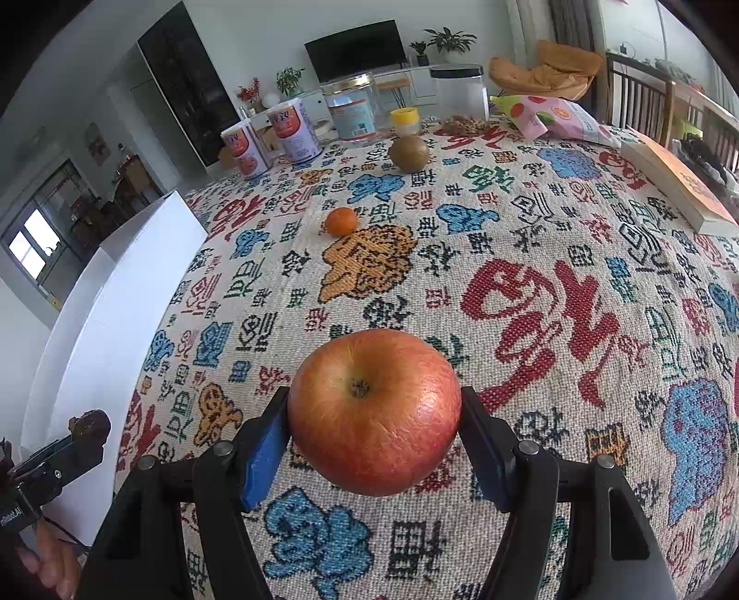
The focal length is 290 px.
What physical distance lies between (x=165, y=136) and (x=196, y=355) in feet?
15.072

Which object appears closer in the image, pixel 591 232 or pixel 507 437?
pixel 507 437

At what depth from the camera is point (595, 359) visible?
5.68 inches

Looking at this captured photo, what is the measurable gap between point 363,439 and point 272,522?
12.8cm

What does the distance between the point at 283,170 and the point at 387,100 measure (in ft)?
7.778

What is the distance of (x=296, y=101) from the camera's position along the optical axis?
363 mm

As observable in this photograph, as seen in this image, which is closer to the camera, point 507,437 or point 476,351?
point 507,437

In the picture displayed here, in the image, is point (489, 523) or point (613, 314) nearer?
point (489, 523)

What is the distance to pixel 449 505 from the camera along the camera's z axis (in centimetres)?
12.7

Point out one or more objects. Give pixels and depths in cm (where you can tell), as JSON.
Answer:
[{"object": "brown fruit", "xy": [90, 427]}, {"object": "snack bag", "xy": [550, 116], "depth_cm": 27.9}, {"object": "red apple", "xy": [374, 411], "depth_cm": 8.4}, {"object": "book", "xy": [679, 185]}, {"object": "small yellow-lidded jar", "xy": [404, 121], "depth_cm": 37.9}, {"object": "white-filled jar", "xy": [460, 90], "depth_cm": 30.8}]

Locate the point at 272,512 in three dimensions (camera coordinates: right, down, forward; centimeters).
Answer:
(-6.5, 12.6, 14.4)

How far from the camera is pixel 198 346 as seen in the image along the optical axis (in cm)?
24.9

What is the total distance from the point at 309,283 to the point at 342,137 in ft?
1.071

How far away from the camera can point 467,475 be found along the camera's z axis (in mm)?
134

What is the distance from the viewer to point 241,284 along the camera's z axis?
0.285 metres

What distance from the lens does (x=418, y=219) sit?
0.853 ft

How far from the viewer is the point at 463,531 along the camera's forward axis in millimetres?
115

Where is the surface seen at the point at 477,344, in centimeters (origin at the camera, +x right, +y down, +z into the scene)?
(6.8, 1.7, 17.7)
